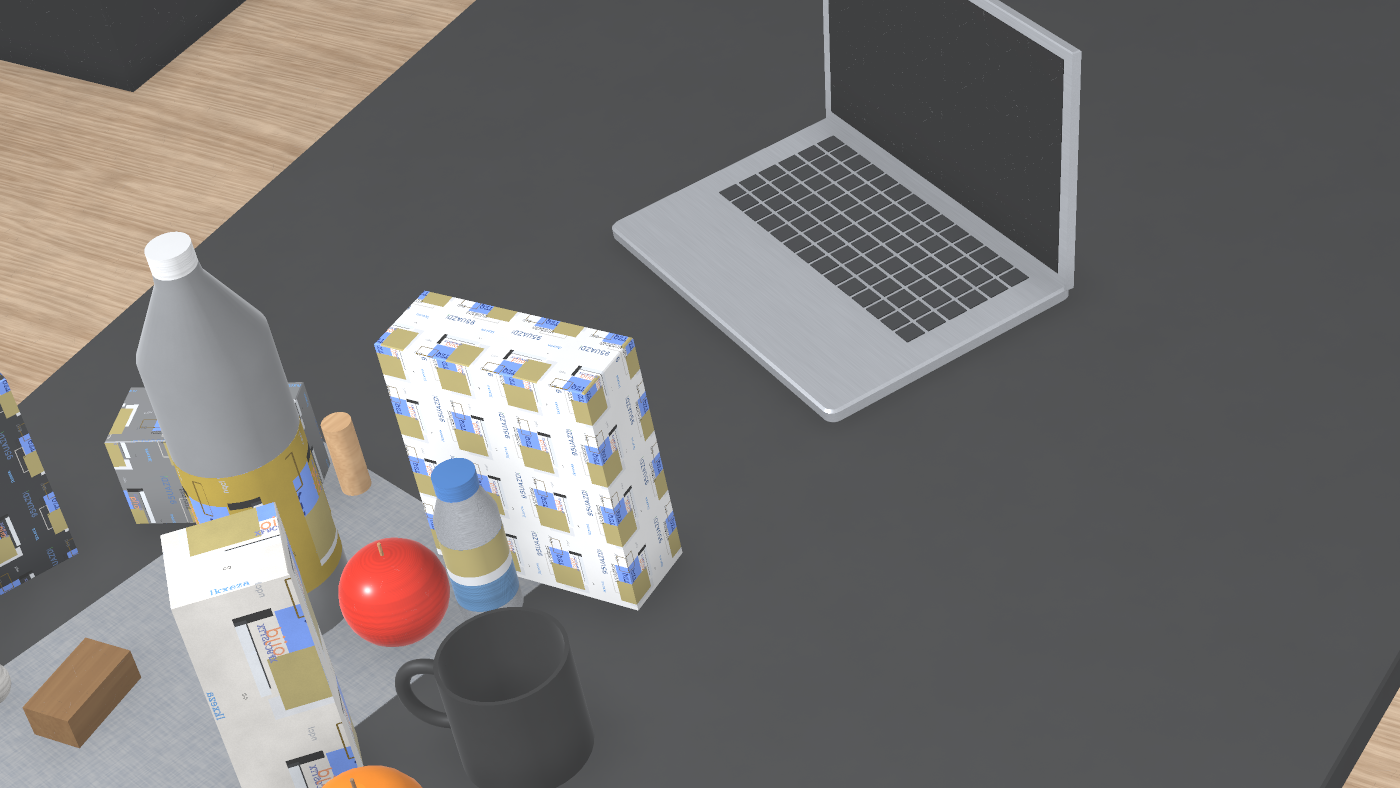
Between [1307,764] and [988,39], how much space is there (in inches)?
24.26

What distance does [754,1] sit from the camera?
2444mm

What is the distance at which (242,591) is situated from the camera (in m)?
1.62

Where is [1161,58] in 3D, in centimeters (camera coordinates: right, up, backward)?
(38.0, 27.6, -226.7)

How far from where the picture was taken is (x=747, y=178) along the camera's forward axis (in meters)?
2.21

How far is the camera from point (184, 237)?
173.2 cm

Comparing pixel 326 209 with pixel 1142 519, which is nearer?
pixel 1142 519

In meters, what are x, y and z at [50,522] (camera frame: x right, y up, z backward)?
(-0.466, -0.092, -1.976)

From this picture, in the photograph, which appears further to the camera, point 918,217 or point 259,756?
point 918,217

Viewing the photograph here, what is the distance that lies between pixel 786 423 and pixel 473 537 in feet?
0.92

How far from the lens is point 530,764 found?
172.4cm

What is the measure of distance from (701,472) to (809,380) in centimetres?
11.0

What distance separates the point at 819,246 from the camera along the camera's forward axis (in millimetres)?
2123

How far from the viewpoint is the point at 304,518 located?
183.7 cm

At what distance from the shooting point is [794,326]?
205.1 cm

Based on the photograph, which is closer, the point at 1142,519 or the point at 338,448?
the point at 1142,519

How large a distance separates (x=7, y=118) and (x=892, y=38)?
78.88 inches

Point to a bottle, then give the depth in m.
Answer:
(473, 541), 1.819 m
